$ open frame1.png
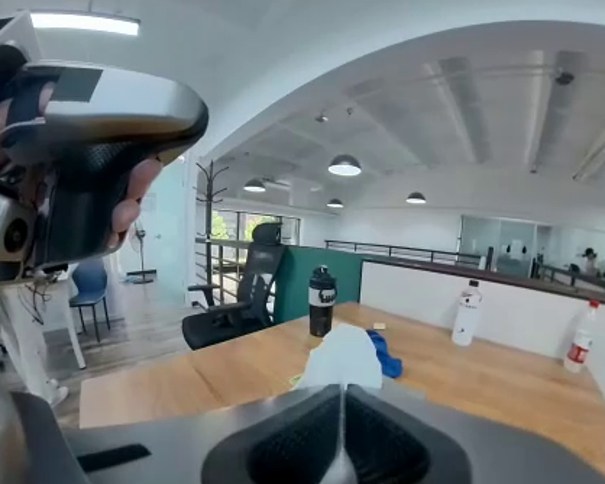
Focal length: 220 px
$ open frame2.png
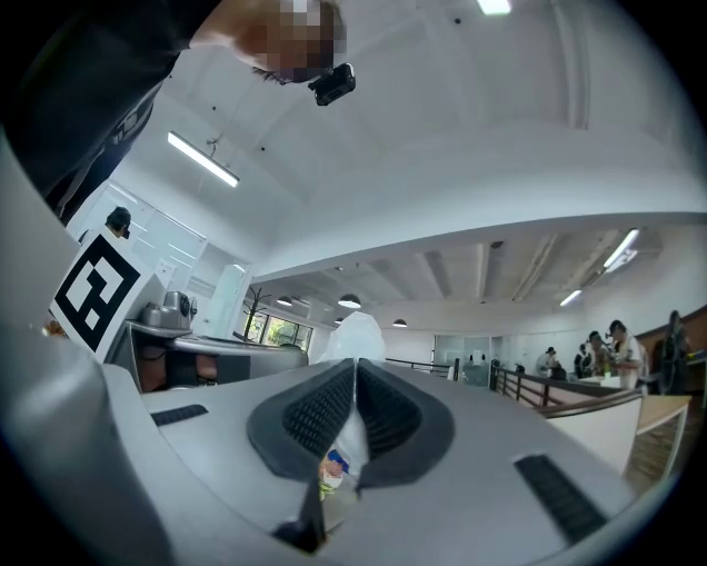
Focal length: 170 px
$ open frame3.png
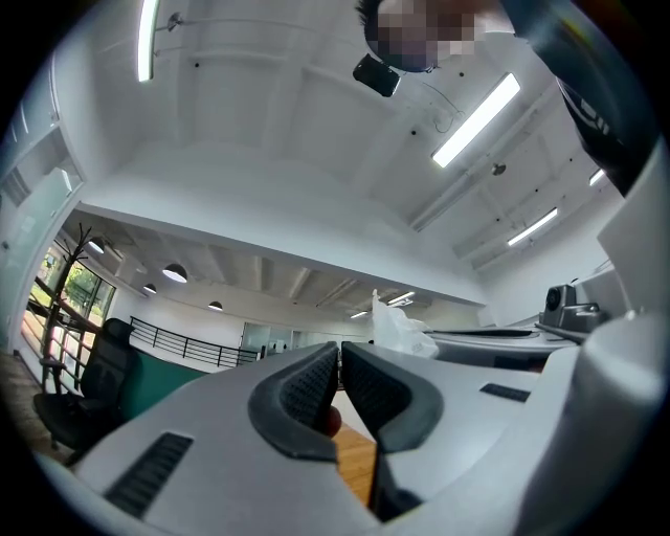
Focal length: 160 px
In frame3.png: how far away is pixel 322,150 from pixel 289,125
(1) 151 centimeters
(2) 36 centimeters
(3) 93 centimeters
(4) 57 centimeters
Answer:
4
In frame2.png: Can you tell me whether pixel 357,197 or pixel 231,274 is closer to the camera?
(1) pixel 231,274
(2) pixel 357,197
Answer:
2
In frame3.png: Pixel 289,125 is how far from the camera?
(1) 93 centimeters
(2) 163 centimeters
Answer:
2
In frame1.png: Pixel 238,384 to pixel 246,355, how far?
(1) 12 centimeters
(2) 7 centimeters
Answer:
1
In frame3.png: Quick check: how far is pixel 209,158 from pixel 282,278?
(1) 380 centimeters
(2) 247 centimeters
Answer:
1
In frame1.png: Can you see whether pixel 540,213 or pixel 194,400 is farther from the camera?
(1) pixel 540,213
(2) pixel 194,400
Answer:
1
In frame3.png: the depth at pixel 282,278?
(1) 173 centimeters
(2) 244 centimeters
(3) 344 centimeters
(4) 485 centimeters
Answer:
4
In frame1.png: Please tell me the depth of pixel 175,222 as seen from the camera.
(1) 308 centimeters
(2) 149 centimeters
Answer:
1
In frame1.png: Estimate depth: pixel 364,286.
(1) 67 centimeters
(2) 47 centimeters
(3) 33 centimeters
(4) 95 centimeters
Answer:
4
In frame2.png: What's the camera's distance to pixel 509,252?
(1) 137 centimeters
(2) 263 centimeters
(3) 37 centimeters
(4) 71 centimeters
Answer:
2
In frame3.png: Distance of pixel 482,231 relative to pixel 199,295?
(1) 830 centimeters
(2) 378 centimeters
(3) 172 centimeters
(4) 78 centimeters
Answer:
1
